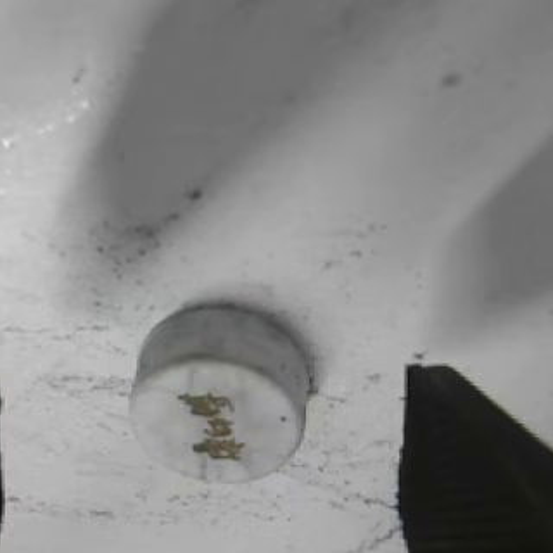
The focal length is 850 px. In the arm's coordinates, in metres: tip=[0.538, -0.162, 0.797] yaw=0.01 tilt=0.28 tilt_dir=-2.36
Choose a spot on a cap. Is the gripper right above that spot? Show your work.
Cap: at (223, 391)
Where the gripper would land: (217, 378)
Error right in the image ≈ 0.001 m
Error up in the image ≈ -0.002 m
Image right, in the arm's axes = (cos(yaw), sin(yaw)) = (cos(0.01), sin(0.01)) = (1.000, 0.010)
Image up, in the arm's axes = (-sin(yaw), cos(yaw)) = (-0.010, 1.000)
Move = error right × image right + error up × image up = 0.001 × (1.000, 0.010) + (-0.002) × (-0.010, 1.000) = (0.001, -0.002) m
Target = tip + move = (0.538, -0.162) + (0.001, -0.002) = (0.539, -0.164) m
Length of the move = √(0.001² + (-0.002)²) = 0.002 m
Lined up (within 0.02 m)? 0.002 < 0.02, so yes
